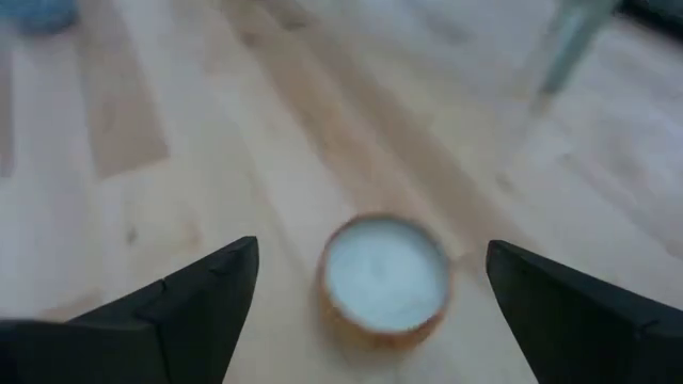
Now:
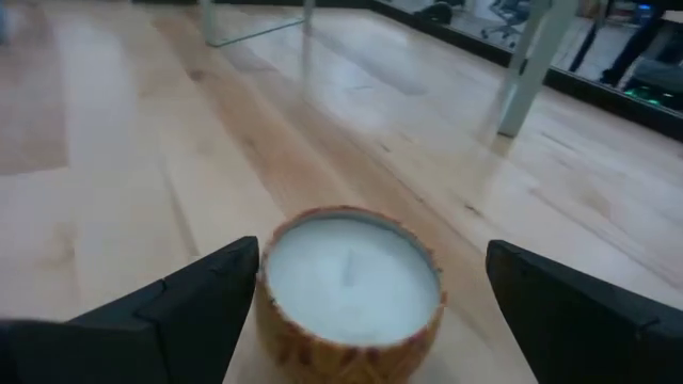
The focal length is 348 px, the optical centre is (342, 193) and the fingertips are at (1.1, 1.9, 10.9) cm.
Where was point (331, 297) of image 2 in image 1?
[373, 286]
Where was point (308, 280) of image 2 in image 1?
[357, 274]
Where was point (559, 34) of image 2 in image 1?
out of view
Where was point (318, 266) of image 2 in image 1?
[364, 263]
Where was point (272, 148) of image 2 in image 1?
[327, 125]
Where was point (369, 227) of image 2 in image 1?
[403, 230]
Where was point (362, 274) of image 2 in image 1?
[393, 270]
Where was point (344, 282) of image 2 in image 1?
[382, 276]
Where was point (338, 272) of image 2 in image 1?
[378, 268]
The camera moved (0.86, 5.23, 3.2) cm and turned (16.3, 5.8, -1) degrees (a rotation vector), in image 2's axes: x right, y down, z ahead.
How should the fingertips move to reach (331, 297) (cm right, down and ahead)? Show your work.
In image 1: (373, 286)
Lens distortion: small
With the camera's turn undone = (373, 286) rotated by (-16.3, -5.8, 1) degrees = (336, 404)
Disparity in y = 404 − 297 = 107 px
Pixels from centre = 404 − 193 = 211 px
Depth = (focal length × move down − pixels from centre × move ahead) ÷ disparity = (348 × 5.23 − 211 × 3.2) ÷ 107 = (1820.04 − 675.2) ÷ 107 = 1144.84 ÷ 107 = 10.7 cm
Right of the camera = (x − centre x) × depth ÷ focal length = (331 − 342) × 10.7 ÷ 348 = -0.3 cm
Down from the camera = (y − centre y) × depth ÷ focal length = (297 − 193) × 10.7 ÷ 348 = 3.2 cm
From the fingertips = (right, down, depth) − fingertips = (-0.3, 3.2, 10.7) − (1.1, 1.9, 10.9) = (-1.4, 1.3, -0.2) cm
Between the fingers? maybe
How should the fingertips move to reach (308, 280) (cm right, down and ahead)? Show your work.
In image 1: (357, 274)
Lens distortion: small
With the camera's turn undone = (357, 274) rotated by (-16.3, -5.8, 1) degrees = (319, 389)
Disparity in y = 389 − 280 = 109 px
Pixels from centre = 389 − 193 = 196 px
Depth = (focal length × move down − pixels from centre × move ahead) ÷ disparity = (348 × 5.23 − 196 × 3.2) ÷ 109 = (1820.04 − 627.2) ÷ 109 = 1192.84 ÷ 109 = 10.9 cm
Right of the camera = (x − centre x) × depth ÷ focal length = (308 − 342) × 10.9 ÷ 348 = -1.1 cm
Down from the camera = (y − centre y) × depth ÷ focal length = (280 − 193) × 10.9 ÷ 348 = 2.7 cm
From the fingertips = (right, down, depth) − fingertips = (-1.1, 2.7, 10.9) − (1.1, 1.9, 10.9) = (-2.2, 0.8, 0.0) cm
Between the fingers? maybe
